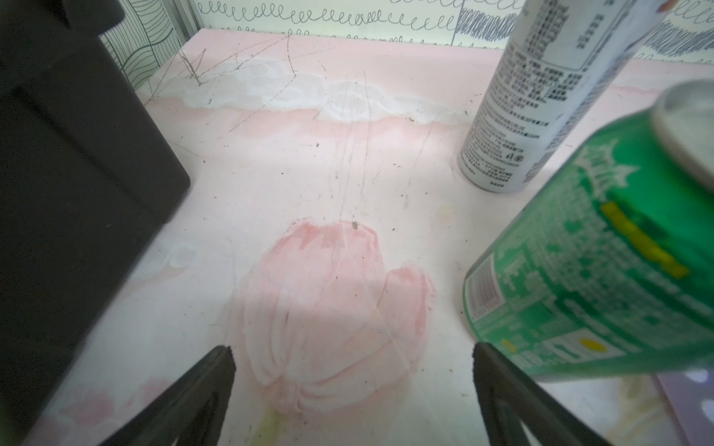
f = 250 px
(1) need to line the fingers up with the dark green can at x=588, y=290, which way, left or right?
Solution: Easy: right.
